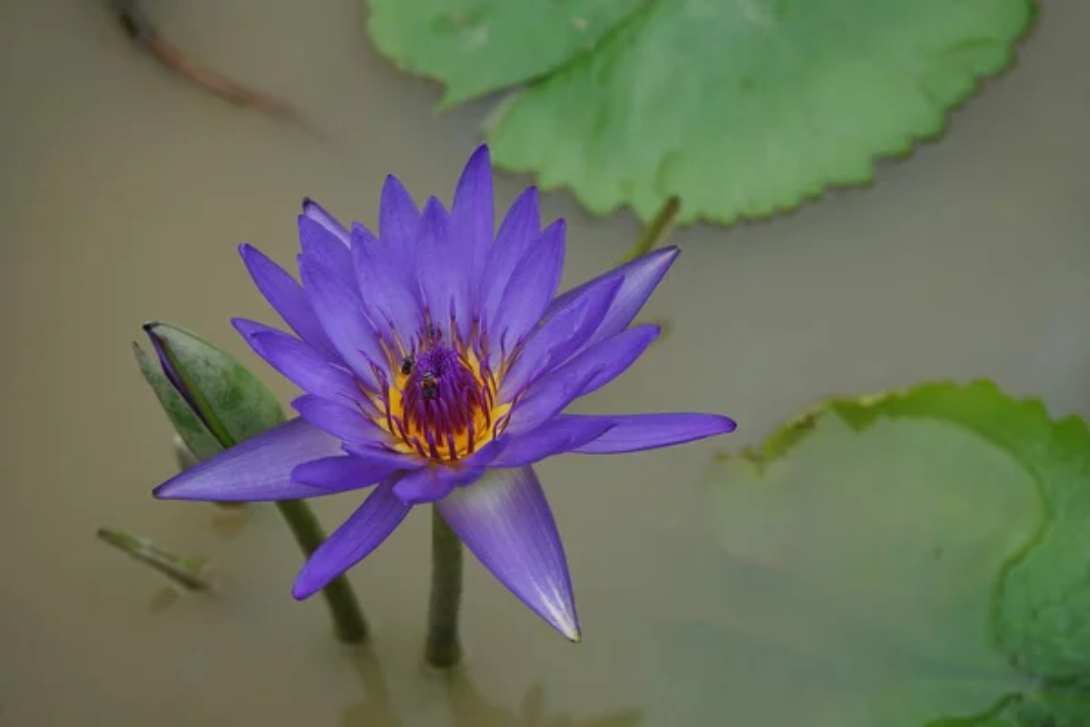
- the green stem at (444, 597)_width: 0.007 m
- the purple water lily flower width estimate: 0.117 m
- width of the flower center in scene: 0.027 m
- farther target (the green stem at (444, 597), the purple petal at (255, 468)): the green stem
